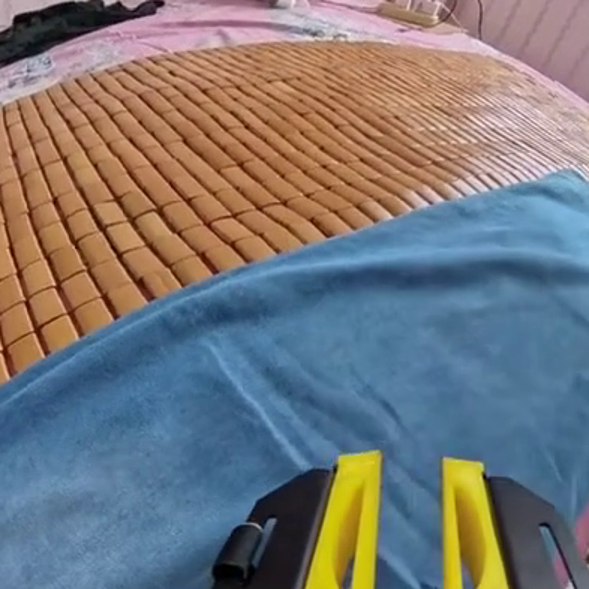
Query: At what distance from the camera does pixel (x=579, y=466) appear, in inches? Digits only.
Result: 8.0
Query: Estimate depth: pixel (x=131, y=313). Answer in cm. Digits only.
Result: 27.4
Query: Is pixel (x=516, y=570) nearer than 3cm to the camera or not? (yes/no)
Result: No.
